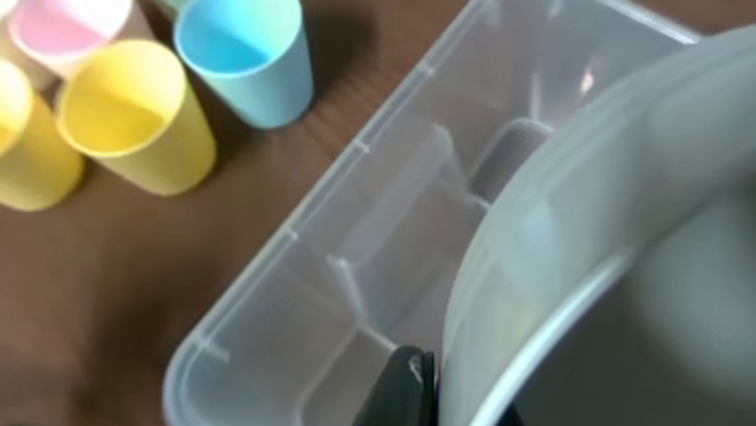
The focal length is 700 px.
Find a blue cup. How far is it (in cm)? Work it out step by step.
Location: (238, 29)
Edge pixels: (212, 89), (299, 2)
Size in the image = √((299 - 212)² + (89 - 2)²) = 123 px
True size ≈ 7.5 cm
Distance = focal length · true size / size in the image = 700 · 7.5 / 123 = 42.7 cm
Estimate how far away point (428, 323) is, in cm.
41.0
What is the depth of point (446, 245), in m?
0.43
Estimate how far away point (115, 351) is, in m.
0.42
